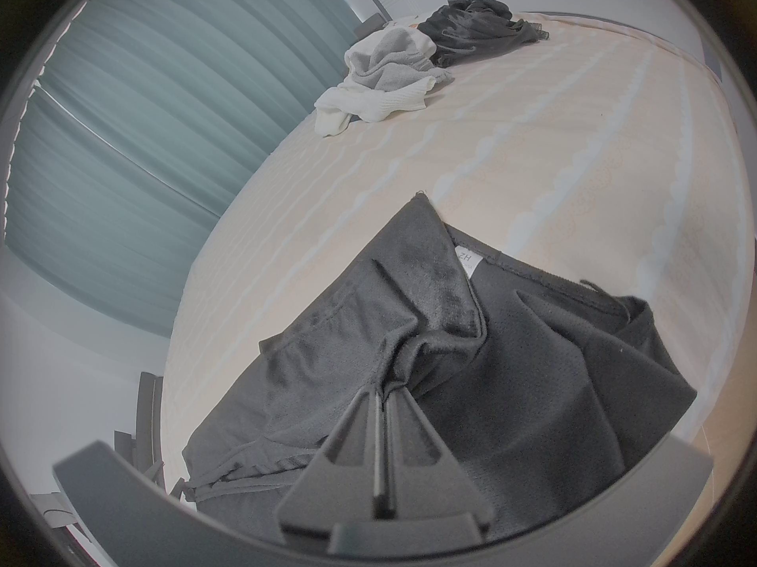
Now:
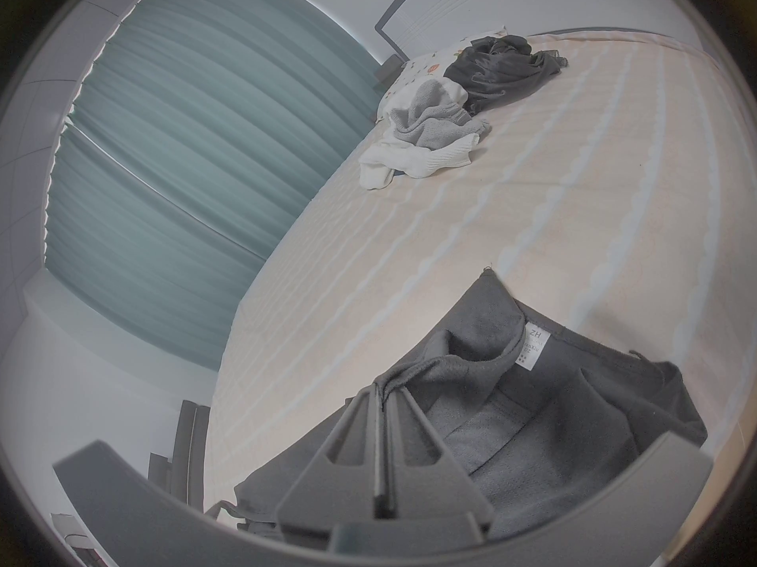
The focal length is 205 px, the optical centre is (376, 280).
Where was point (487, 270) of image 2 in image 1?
[418, 194]
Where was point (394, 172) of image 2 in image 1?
[350, 118]
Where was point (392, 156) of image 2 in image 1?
[347, 99]
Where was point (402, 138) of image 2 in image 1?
[359, 82]
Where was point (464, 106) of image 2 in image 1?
[431, 58]
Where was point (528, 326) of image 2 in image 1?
[458, 249]
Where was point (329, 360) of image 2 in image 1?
[261, 303]
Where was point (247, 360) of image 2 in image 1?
[193, 318]
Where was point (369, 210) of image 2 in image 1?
[319, 155]
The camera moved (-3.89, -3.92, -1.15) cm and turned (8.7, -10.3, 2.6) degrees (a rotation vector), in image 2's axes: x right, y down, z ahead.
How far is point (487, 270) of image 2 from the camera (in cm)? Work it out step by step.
In image 1: (418, 194)
Lens distortion: too large to triangulate
Estimated depth ≈ 17.6 cm
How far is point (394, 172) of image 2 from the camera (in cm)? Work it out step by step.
In image 1: (350, 118)
Lens distortion: too large to triangulate
Estimated depth ≈ 43.5 cm
